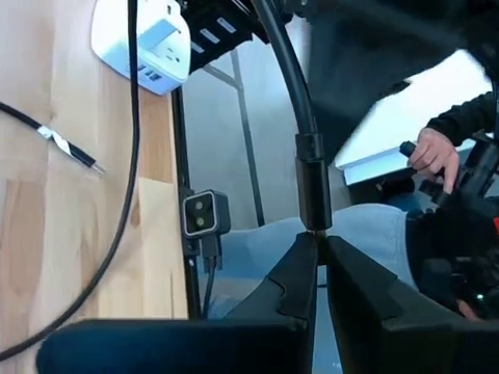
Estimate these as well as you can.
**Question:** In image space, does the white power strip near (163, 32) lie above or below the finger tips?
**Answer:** above

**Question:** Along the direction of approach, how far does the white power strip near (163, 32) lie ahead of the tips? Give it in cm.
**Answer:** 28.3

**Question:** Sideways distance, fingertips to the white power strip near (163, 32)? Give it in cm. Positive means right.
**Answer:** -13.9

